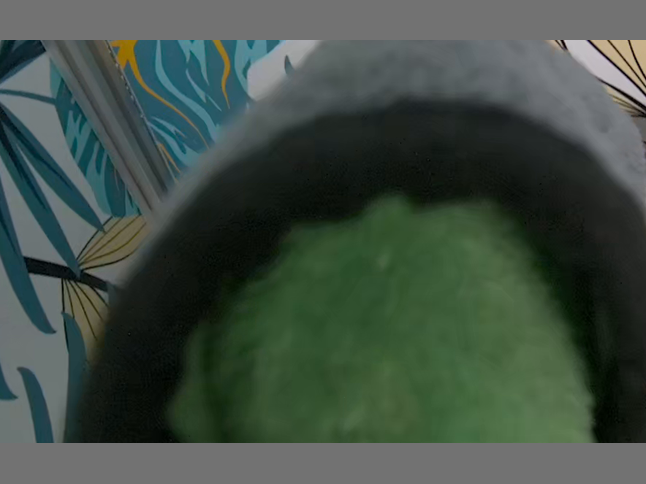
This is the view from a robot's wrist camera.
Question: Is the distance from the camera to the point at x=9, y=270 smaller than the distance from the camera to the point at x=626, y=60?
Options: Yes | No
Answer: No

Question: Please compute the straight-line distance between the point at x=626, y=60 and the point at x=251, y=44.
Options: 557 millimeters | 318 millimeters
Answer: 318 millimeters

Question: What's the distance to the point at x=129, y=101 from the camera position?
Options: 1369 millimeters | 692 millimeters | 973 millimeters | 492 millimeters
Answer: 492 millimeters

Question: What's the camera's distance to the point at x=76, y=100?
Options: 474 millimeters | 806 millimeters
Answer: 474 millimeters

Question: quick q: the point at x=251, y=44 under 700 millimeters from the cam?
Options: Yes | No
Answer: Yes

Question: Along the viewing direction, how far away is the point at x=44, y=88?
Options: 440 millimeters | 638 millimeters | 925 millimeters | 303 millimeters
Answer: 440 millimeters

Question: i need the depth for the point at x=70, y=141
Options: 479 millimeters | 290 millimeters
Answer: 479 millimeters

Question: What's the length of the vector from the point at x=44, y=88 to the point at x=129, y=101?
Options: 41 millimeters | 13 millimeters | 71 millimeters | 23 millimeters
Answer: 71 millimeters

